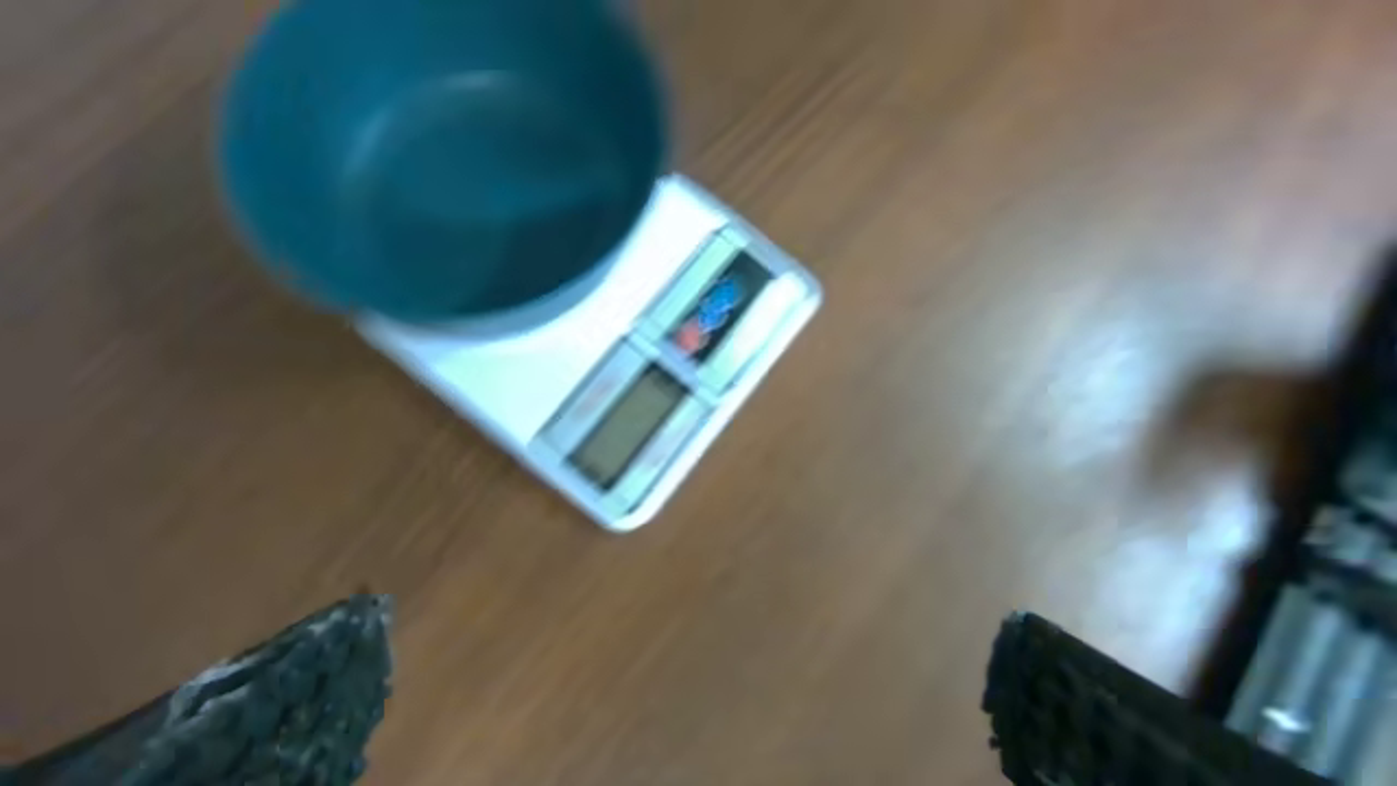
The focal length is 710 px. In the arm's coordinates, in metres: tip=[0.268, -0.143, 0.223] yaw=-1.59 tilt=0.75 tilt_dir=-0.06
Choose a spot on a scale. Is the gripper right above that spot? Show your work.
Scale: pixel (603, 394)
Spot straight below the gripper: (678, 619)
Error right in the image ≈ -0.037 m
Error up in the image ≈ 0.099 m
Image right, in the arm's axes = (cos(yaw), sin(yaw)) = (cos(-1.59), sin(-1.59)) = (-0.019, -1.000)
Image up, in the arm's axes = (-sin(yaw), cos(yaw)) = (1.000, -0.019)
Move = error right × image right + error up × image up = -0.037 × (-0.019, -1.000) + 0.099 × (1.000, -0.019) = (0.100, 0.035) m
Goal = tip + move = (0.268, -0.143) + (0.100, 0.035) = (0.368, -0.108) m
Distance to move = √(0.100² + 0.035²) = 0.106 m
Lined up (within 0.02 m)? 0.106 ≥ 0.02, so no
